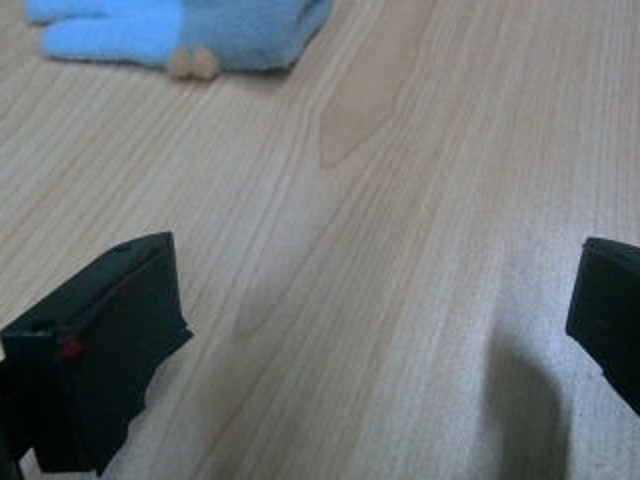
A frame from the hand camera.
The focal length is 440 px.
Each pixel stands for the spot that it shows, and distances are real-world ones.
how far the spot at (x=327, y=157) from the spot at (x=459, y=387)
79 mm.
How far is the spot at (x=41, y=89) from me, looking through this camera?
165 mm.
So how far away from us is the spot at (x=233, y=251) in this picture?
124 mm.
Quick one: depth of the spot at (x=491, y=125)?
145 mm.
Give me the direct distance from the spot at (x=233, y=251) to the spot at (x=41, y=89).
108 mm.
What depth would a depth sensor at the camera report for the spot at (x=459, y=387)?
101 mm.
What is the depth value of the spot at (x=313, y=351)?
108 mm.
